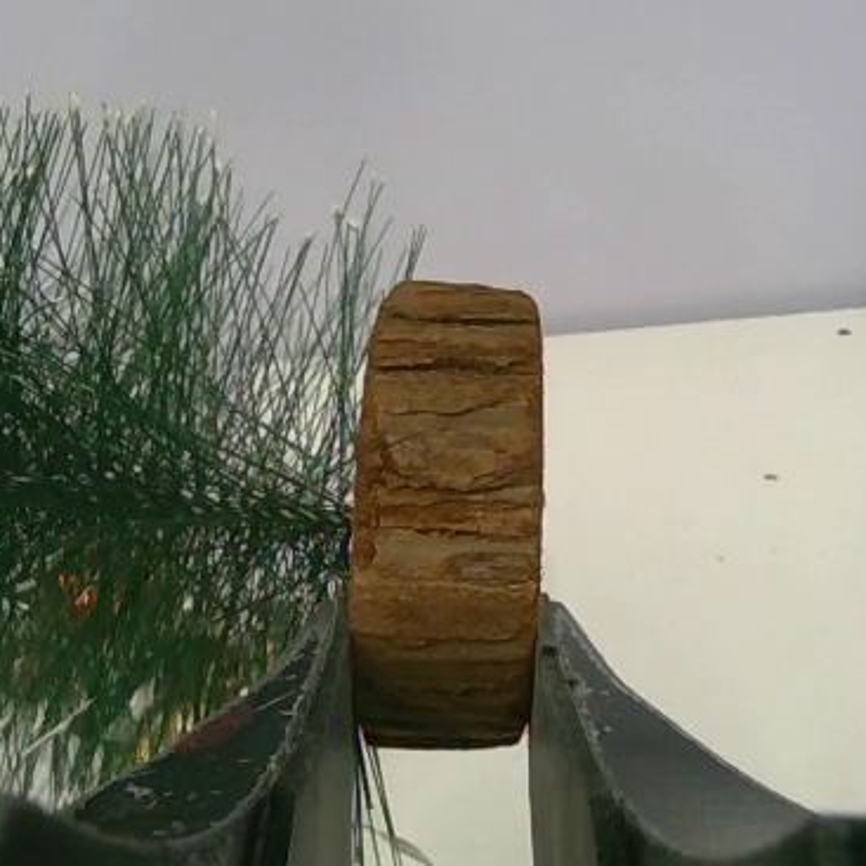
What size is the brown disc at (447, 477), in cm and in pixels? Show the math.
Actual size ≈ 6.8 cm
Endpoints: (439, 746), (454, 283)
Size in the image = sqrt((454 - 439)^2 + (746 - 283)^2) = 463 px
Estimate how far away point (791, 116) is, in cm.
68.3
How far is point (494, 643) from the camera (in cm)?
12.3
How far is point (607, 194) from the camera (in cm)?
73.3
